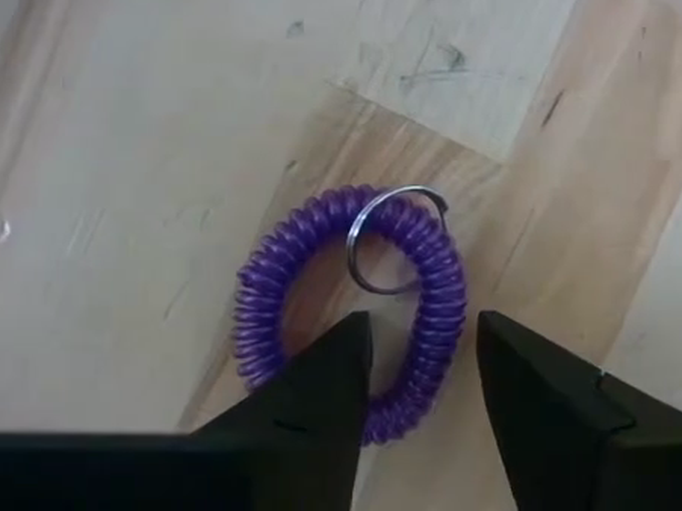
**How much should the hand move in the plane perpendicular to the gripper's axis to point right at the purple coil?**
Shift it 2.2 centimetres to the left and 2.6 centimetres up.

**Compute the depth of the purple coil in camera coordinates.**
Estimated at 9.6 centimetres.

